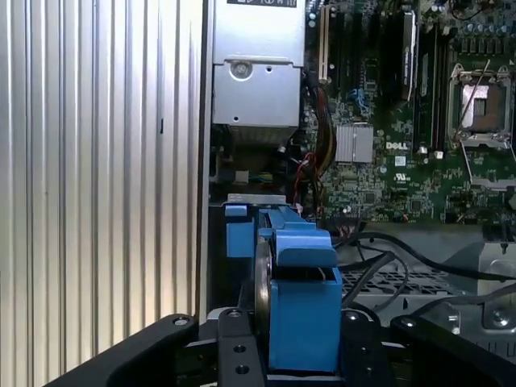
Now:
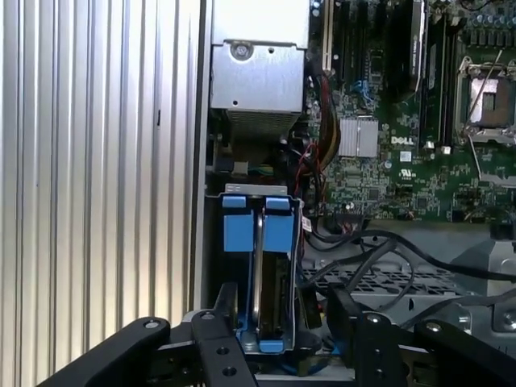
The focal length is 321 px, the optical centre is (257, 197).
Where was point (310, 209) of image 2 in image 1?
[309, 213]
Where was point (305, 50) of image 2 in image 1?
[301, 67]
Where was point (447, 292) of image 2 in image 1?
[439, 291]
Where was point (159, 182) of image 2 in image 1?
[163, 189]
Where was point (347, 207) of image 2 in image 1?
[345, 211]
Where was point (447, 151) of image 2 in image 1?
[439, 156]
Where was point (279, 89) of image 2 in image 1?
[277, 104]
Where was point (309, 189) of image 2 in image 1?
[307, 193]
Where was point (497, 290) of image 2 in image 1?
[486, 289]
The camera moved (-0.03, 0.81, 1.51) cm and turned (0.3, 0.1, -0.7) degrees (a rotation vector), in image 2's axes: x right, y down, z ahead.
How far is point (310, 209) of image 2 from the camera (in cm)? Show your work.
Same point in image 1: (309, 213)
Lens distortion: small
With the camera's turn undone = (309, 213) rotated by (-0.3, -0.1, 0.7) degrees = (308, 215)
Parallax in y = 215 - 209 = 6 px, too small to triangulate
Depth by eye ≈ 36.4 cm
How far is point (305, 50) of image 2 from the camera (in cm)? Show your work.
Same point in image 1: (301, 67)
Lens distortion: small
With the camera's turn undone = (301, 67) rotated by (-0.3, -0.1, 0.7) degrees = (302, 70)
Parallax in y = 70 - 50 = 20 px
Pixels from centre = 70 - 197 = -127 px
Depth = (focal length * move down - pixels from centre * move ahead) / parallax = (321 * 0.81 - (-127) * 1.51) / 20 = (260.01 - (-191.77)) / 20 = 451.78 / 20 = 22.6 cm
